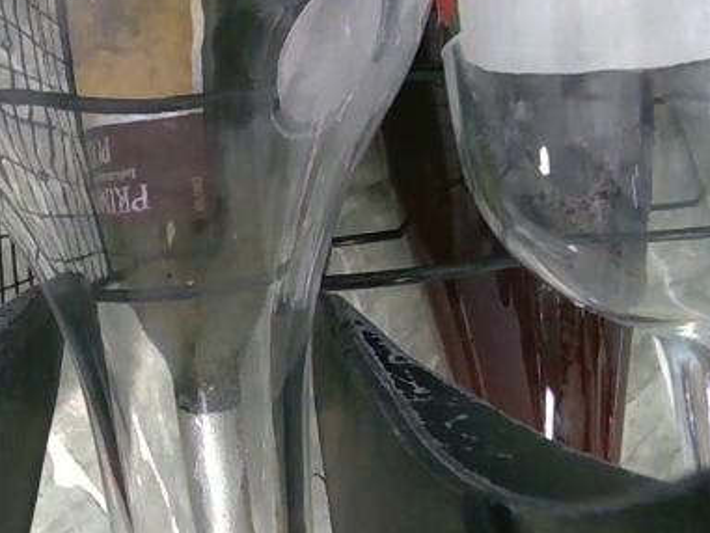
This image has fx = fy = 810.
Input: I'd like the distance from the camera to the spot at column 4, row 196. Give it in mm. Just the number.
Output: 124
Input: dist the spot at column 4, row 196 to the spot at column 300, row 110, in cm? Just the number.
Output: 5
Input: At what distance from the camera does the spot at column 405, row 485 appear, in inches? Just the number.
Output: 3
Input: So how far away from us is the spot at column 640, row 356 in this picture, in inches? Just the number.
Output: 12
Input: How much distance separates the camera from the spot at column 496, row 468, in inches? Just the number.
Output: 3
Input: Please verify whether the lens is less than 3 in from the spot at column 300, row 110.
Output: No.
